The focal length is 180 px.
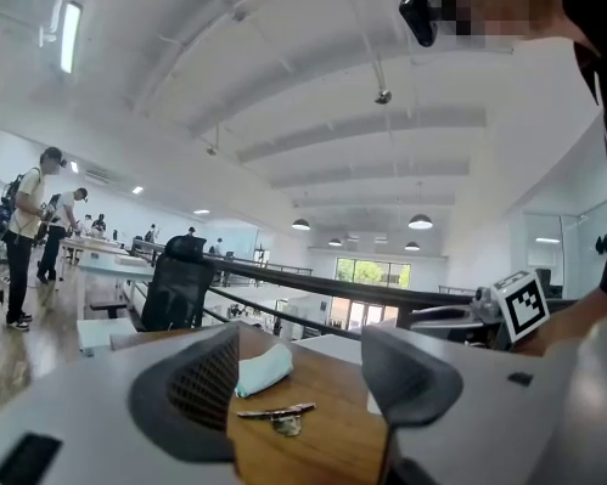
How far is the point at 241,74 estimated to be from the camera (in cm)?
201.0

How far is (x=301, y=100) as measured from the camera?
254.1 centimetres

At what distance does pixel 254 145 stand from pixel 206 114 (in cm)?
133.1

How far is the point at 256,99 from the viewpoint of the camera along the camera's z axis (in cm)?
236.2

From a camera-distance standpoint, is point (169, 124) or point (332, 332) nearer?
point (332, 332)

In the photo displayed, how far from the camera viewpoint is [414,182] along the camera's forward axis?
13.042 ft

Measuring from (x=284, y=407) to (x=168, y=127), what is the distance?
15.214ft

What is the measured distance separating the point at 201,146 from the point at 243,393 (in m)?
4.73

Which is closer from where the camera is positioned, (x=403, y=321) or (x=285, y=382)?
(x=285, y=382)

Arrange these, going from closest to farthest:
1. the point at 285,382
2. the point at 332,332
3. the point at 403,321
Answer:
1. the point at 285,382
2. the point at 403,321
3. the point at 332,332

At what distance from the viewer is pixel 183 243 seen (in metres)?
1.09

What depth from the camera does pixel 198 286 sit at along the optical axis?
3.356 ft

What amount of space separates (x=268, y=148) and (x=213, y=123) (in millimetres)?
1375

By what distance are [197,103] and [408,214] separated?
567.9 cm

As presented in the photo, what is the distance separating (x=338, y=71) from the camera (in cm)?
175.7

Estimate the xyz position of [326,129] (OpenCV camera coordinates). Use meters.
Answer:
(0.462, -2.218, 3.226)

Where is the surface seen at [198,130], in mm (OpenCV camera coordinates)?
(-2162, -2326, 3111)

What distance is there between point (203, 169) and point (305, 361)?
453.3 centimetres

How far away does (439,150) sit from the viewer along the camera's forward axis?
296.0cm

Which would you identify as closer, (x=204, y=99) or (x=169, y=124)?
(x=204, y=99)

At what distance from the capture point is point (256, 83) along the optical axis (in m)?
2.19

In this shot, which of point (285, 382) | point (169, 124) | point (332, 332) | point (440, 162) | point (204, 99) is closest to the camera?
point (285, 382)

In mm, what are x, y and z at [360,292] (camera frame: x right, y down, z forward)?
(238, 209, 733)
